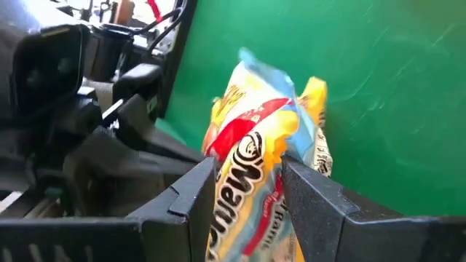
> From the tips of the fingers, how far forward along the approach axis is the packet at (263, 127) in centimetres? Digits only.
1.6
> What move in the plane normal to the approach direction makes the tool tip face the packet at (263, 127) head-on in centimetres?
right 0.5 and up 1.6
